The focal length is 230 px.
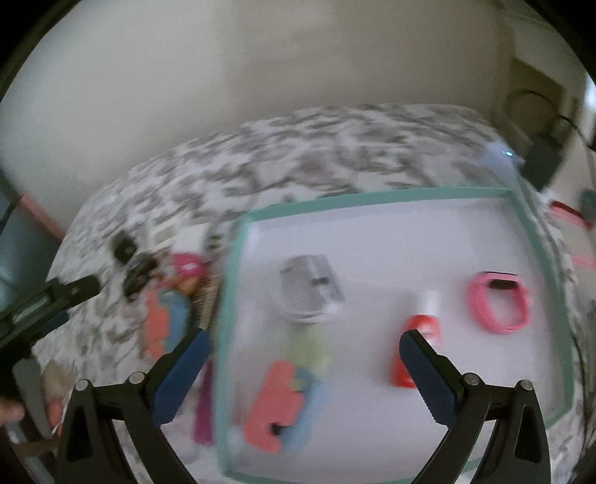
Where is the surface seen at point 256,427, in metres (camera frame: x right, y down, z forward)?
(-0.032, 0.114, 0.126)

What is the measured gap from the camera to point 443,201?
0.618 feet

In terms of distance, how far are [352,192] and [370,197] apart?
0.047m

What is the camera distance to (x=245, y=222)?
0.698ft

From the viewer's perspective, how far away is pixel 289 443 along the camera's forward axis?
11.9 centimetres

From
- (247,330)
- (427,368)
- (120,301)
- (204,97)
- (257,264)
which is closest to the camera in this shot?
(427,368)

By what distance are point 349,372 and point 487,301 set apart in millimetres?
119

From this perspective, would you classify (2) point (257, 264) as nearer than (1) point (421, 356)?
No

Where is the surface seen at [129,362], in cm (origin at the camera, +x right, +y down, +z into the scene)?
(-20.6, 12.0, 19.6)

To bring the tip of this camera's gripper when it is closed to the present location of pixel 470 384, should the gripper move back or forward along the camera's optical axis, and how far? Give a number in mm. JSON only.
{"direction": "back", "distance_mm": 73}

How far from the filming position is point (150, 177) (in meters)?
0.412

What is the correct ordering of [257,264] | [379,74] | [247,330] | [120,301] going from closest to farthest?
[247,330]
[257,264]
[120,301]
[379,74]

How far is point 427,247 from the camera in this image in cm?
18.3

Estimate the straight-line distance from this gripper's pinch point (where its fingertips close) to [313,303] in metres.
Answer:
0.034

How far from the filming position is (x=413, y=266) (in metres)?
0.179

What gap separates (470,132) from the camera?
0.255m

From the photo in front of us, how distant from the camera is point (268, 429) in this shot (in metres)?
0.125

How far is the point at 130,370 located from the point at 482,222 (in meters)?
0.423

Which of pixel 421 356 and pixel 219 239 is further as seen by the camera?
pixel 219 239

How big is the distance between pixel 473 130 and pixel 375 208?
284 mm

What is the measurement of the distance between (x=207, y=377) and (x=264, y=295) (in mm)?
91

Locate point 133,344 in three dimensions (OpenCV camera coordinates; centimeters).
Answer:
(-20.3, 9.8, 20.7)

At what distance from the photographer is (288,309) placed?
166mm

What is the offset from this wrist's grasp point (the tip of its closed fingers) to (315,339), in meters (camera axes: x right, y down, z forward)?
(0.008, 0.018, 0.027)

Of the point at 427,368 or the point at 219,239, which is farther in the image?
the point at 219,239

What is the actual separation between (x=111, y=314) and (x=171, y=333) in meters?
0.171

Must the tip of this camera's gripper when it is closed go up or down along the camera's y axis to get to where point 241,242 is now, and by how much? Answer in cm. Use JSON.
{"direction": "up", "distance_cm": 5.5}
